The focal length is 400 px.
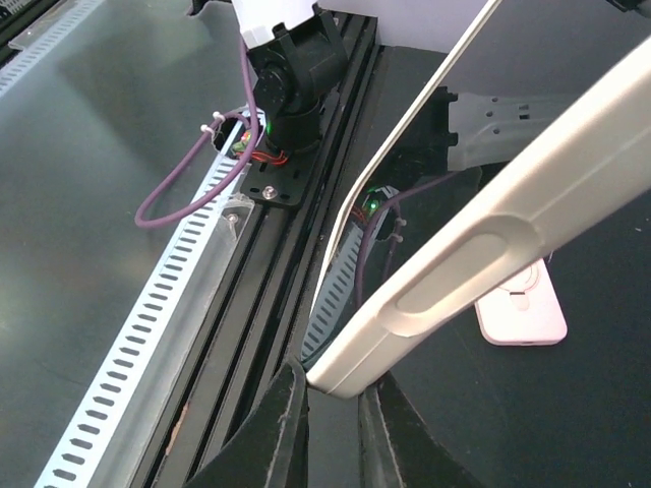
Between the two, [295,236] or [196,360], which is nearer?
[196,360]

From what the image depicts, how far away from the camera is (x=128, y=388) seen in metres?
0.335

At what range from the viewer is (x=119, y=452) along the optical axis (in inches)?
12.18

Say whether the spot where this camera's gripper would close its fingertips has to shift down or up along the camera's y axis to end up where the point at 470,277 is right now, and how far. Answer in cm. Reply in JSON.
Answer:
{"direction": "up", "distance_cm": 2.8}

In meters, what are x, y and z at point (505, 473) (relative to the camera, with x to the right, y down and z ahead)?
(0.140, 0.175, 0.301)

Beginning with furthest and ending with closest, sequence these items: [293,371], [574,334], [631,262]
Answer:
[631,262] > [574,334] > [293,371]

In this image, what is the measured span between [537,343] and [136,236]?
40.5cm

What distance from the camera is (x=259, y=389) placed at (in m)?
0.343

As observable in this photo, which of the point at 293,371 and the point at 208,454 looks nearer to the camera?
the point at 293,371

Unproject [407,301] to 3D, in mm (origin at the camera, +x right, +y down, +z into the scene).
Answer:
(14, 9, 65)

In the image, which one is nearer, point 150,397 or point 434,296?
point 434,296

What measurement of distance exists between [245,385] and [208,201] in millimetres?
189

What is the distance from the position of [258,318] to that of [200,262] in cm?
8.7

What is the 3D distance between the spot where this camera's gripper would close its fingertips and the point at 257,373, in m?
0.270

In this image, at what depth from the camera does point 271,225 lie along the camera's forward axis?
42.7 cm

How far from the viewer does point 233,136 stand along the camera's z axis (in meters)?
0.498

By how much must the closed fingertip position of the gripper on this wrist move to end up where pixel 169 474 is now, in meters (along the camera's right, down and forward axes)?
(-0.120, 0.143, 0.207)

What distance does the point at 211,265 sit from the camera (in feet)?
1.310

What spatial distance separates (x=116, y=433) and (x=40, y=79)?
520 mm

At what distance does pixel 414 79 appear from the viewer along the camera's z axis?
56.1cm

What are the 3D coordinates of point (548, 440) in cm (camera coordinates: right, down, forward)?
(18.1, 15.6, 31.3)

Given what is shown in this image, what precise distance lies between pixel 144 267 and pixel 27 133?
11.05 inches

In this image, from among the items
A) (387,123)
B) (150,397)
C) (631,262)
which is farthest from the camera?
(387,123)

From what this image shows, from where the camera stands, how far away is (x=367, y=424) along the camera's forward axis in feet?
0.236

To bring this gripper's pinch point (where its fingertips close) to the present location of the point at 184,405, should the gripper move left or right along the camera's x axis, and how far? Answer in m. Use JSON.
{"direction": "left", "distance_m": 0.118}

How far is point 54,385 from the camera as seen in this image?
1.104ft
